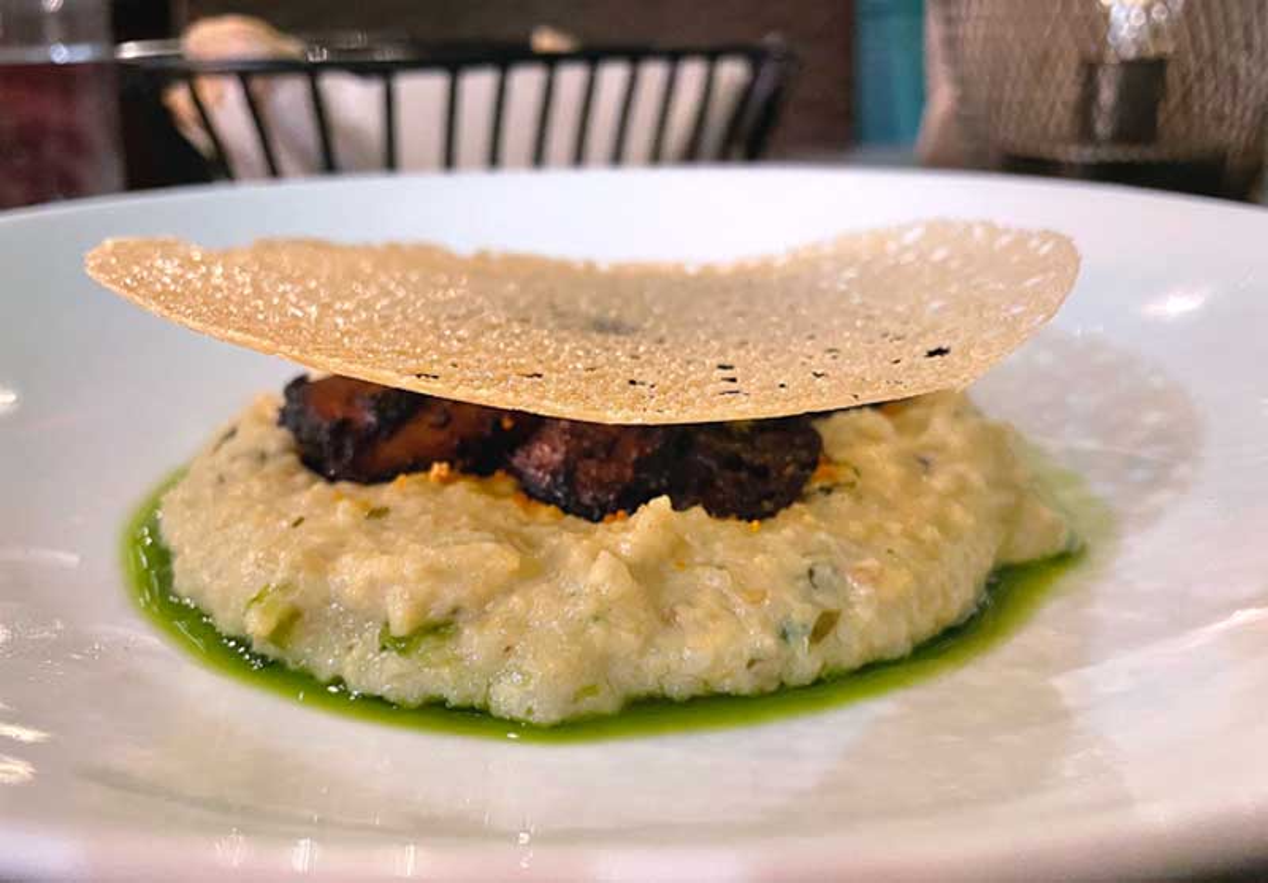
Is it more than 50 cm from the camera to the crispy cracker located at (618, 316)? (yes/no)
No.
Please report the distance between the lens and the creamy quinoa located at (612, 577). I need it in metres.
I'd estimate 0.227 m.
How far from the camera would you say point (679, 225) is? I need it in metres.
I'd say 0.361 m.
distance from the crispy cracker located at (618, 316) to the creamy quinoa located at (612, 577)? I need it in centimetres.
I get 6.3 cm.
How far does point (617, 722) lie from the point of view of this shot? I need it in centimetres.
Estimated at 22.3 cm.
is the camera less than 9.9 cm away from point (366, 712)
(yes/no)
No.
